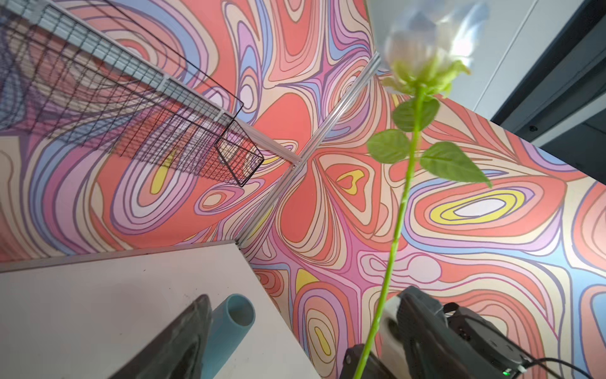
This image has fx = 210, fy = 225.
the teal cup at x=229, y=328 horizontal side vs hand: Left
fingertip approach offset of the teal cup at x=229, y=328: 17.6 centimeters
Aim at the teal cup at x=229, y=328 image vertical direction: Down
